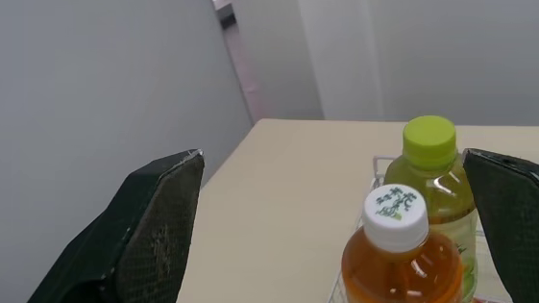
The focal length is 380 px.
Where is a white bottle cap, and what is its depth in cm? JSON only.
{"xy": [395, 219], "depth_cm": 17.2}
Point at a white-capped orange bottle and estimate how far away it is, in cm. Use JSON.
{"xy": [402, 270], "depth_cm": 18.5}
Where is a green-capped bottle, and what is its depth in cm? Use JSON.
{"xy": [429, 164], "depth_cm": 22.2}
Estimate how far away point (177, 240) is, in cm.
7.8
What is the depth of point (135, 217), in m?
0.064
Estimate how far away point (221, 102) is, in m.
0.905
